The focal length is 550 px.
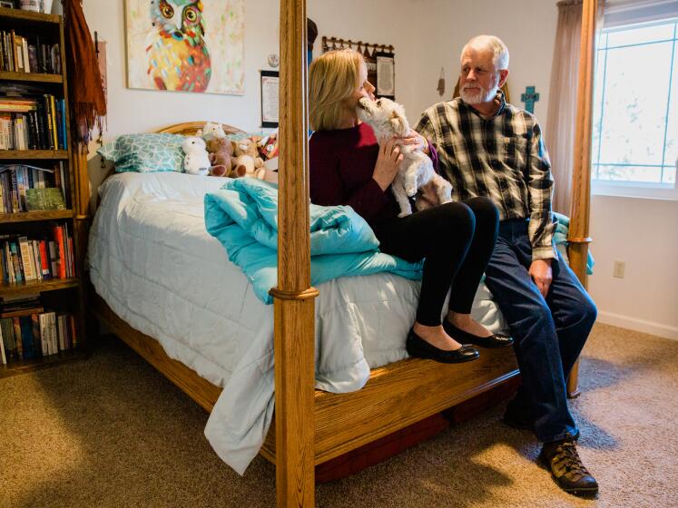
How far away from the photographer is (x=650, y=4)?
3075 millimetres

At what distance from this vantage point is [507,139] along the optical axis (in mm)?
2104

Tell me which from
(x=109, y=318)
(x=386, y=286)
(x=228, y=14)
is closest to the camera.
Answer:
(x=386, y=286)

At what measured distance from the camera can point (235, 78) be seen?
3327 millimetres

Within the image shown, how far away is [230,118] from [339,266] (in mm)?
2204

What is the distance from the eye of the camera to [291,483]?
4.32ft

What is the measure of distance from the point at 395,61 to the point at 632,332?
253cm

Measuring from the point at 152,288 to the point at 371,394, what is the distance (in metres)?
1.00

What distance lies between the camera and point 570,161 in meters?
3.33

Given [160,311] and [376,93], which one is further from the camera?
[376,93]

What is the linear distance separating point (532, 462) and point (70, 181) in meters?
2.26

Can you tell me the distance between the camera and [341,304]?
1.44m

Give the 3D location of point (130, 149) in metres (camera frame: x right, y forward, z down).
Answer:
(-1.04, 2.71, -0.52)

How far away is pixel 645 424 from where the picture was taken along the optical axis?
208 cm

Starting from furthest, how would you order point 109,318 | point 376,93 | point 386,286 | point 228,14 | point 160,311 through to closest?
point 376,93, point 228,14, point 109,318, point 160,311, point 386,286

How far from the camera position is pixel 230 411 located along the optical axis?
1.33 metres

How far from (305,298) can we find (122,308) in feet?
4.39

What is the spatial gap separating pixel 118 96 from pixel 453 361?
7.58 feet

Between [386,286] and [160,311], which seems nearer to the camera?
[386,286]

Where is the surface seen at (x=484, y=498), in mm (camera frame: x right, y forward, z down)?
(414, 1585, 699)

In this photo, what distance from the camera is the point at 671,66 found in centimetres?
311

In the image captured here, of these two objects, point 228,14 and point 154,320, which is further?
point 228,14

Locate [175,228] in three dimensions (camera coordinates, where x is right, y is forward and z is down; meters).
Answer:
(-0.60, 2.01, -0.10)
